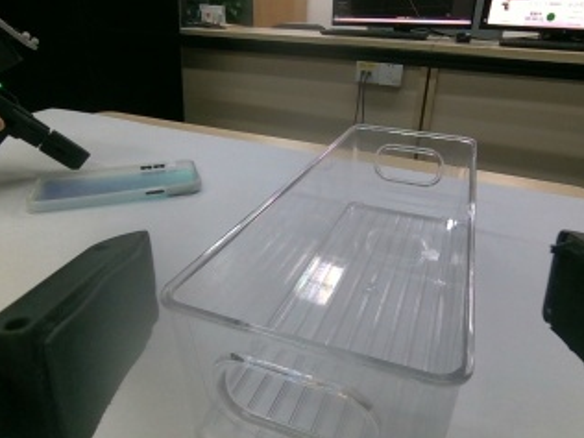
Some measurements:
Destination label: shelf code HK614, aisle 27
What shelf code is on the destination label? The shelf code is HK614.
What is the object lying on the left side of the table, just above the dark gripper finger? A phone case
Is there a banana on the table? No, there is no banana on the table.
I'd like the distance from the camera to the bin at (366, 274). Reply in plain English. 27.4 centimetres from the camera.
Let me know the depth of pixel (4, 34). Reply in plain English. Roughly 36.6 centimetres from the viewpoint.
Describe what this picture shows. A clear plastic bin with handle cutouts sits on a white table near a translucent bluish phone case, with gripper fingers at the edges and monitors in the background.
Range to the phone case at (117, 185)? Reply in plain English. It's 38.7 centimetres away.
